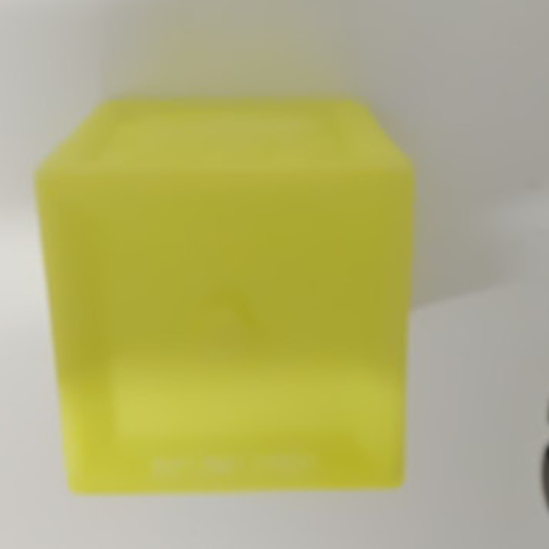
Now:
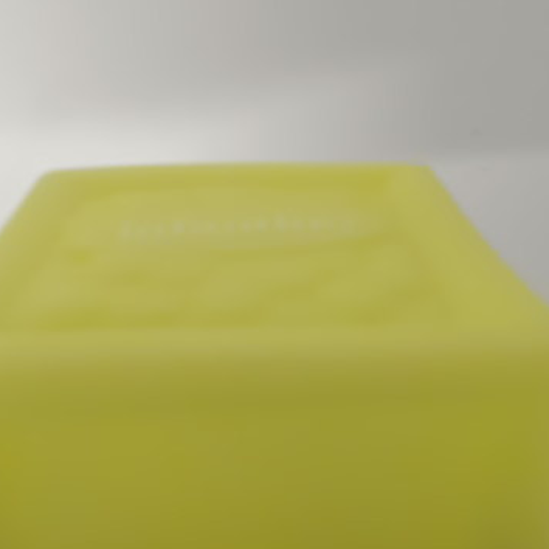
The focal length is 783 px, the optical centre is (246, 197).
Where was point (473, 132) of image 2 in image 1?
[533, 188]
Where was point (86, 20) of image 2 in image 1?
[15, 36]
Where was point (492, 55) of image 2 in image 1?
out of view
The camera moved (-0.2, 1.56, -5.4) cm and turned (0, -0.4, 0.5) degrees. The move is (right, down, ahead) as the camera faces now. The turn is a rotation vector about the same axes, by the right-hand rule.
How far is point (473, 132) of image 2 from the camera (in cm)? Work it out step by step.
In image 1: (533, 188)
Lens distortion: small
Without the rotation = (533, 188) rotated by (0, 0.4, -0.5) degrees = (539, 185)
Parallax in x = 539 - 473 = 66 px
Pixels from centre = 539 - 246 = 293 px
Depth = (focal length × move right - pixels from centre × move ahead) / parallax = (783 × (-0.2) - 293 × (-5.4)) / 66 = (-156.6 - (-1582.2)) / 66 = 1425.6 / 66 = 21.6 cm
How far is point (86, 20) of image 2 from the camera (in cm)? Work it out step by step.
In image 1: (15, 36)
Lens distortion: small
Without the rotation = (15, 36) rotated by (0, 0.4, -0.5) degrees = (20, 38)
Parallax in x = 20 - 86 = -66 px
Pixels from centre = 20 - 246 = -226 px
Depth = (focal length × move right - pixels from centre × move ahead) / parallax = (783 × (-0.2) - (-226) × (-5.4)) / (-66) = (-156.6 - 1220.4) / (-66) = -1377 / (-66) = 20.9 cm
